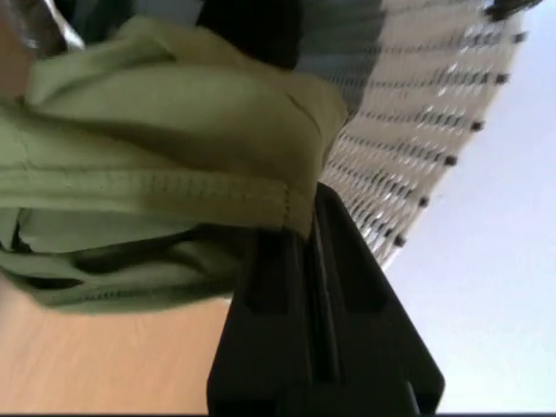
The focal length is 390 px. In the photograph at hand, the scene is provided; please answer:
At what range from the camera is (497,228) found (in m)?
0.601

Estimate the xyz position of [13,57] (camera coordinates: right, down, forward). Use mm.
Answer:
(-334, -192, 492)

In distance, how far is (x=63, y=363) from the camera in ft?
2.048

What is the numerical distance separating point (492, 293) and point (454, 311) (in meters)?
0.064

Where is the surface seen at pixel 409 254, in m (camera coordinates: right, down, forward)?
(0.233, 0.082, 0.698)

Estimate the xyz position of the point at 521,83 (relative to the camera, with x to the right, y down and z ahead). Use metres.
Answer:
(0.405, -0.207, 0.657)

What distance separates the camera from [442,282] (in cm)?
63.6

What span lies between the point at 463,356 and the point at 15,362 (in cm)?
67.0

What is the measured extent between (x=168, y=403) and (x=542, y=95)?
83.3cm

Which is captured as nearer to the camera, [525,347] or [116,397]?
[525,347]

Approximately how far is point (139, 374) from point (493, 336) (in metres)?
0.576

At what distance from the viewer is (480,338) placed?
565 millimetres

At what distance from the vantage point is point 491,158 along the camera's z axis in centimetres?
65.2

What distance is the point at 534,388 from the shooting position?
19.57 inches

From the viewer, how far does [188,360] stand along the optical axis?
73.5cm

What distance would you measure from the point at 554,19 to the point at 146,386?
928mm

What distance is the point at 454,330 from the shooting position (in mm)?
597

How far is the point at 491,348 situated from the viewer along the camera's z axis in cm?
54.9

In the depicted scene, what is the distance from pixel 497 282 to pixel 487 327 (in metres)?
0.065

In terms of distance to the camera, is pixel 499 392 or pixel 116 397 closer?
pixel 499 392
